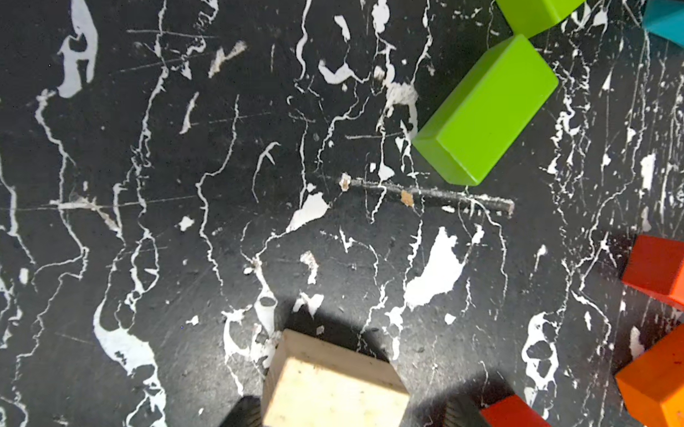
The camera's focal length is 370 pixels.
Operator: Give me the range from the camera to the beige brick at (333, 393).
Robot: 6.2 in.
Operator: What's the camera depth reading for pixel (269, 185)?
Robot: 6.8 in.
Operator: Is the camera more than 4 in away from pixel (533, 221)? Yes or no?
Robot: Yes.
Operator: Is pixel (200, 373) or is pixel (668, 89) the farther one from the camera?
Robot: Pixel (668, 89).
Operator: Looking at this photo, what's the depth of pixel (14, 241)?
Robot: 6.2 in.
Operator: Give the depth of pixel (112, 16) relative to the camera.
Robot: 6.1 in.
Operator: i need the depth for pixel (202, 98)
Robot: 6.5 in.
Operator: Any idea how far the beige brick at (333, 393) is from pixel (668, 89)?
Robot: 9.6 in.
